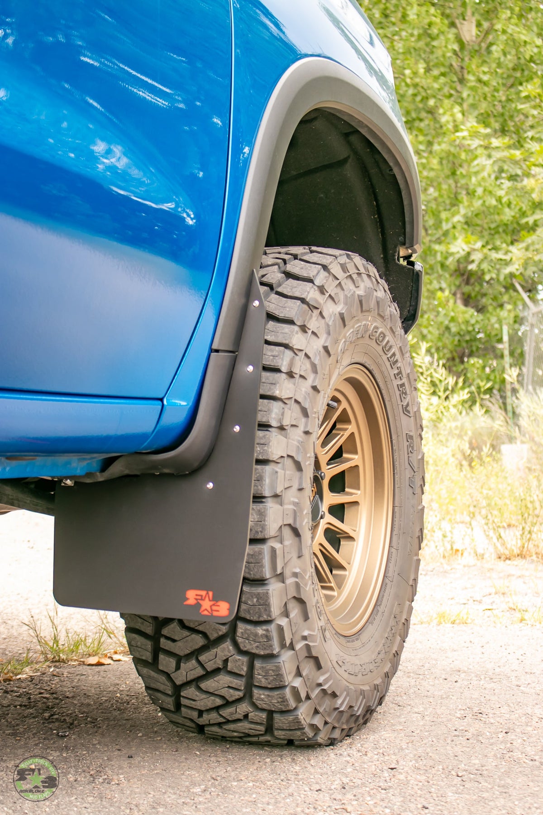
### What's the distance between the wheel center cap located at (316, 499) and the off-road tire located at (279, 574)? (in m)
0.28 m

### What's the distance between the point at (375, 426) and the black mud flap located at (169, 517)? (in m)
0.62 m

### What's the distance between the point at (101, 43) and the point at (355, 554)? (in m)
1.14 m

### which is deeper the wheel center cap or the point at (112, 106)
the wheel center cap

